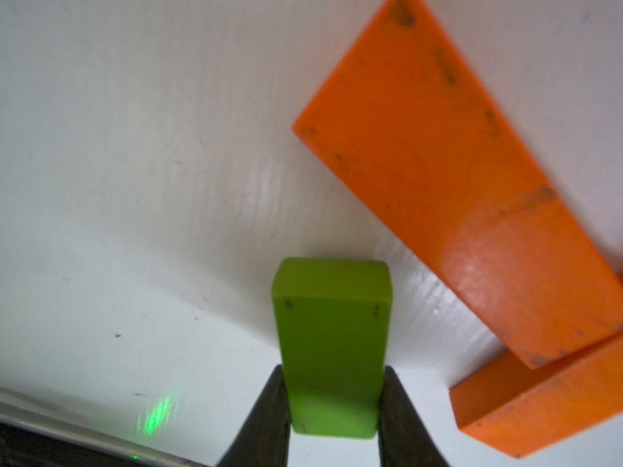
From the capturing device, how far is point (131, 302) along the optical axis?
106mm

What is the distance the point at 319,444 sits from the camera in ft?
0.445

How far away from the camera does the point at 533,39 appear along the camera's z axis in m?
0.047

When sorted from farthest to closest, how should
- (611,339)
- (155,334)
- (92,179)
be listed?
1. (155,334)
2. (92,179)
3. (611,339)

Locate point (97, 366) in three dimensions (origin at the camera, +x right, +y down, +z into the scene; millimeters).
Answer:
(-100, 59, 133)

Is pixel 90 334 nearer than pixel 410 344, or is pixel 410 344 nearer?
pixel 410 344

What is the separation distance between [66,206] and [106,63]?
4.7cm

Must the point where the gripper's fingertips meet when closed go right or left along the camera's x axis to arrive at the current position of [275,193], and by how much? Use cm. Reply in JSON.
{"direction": "left", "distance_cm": 1.8}

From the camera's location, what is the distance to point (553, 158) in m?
0.056

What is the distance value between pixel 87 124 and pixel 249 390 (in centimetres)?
11.0

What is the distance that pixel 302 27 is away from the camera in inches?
2.15

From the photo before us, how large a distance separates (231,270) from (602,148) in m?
0.103

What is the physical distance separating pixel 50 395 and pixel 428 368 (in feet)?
0.649

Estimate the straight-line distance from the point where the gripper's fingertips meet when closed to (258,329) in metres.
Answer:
0.033

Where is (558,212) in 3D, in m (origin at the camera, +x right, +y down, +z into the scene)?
(0.051, -0.004, 0.049)

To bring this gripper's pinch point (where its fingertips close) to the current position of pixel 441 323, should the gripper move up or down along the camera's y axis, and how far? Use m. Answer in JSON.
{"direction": "up", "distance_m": 0.022}

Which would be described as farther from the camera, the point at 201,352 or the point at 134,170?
the point at 201,352

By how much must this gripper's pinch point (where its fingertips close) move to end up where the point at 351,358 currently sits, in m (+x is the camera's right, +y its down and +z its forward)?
(0.003, -0.017, -0.022)

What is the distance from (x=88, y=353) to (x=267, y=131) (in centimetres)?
13.2

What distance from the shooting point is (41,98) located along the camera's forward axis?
72mm

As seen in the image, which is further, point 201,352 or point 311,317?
point 201,352

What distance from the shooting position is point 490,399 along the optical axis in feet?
0.270

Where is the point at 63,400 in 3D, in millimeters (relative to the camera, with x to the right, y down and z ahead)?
(-135, 86, 156)

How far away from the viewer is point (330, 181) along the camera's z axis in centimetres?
6.9

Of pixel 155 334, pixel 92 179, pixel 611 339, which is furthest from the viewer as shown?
pixel 155 334

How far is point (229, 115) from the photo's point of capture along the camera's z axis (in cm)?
6.6

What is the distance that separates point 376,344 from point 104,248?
94 millimetres
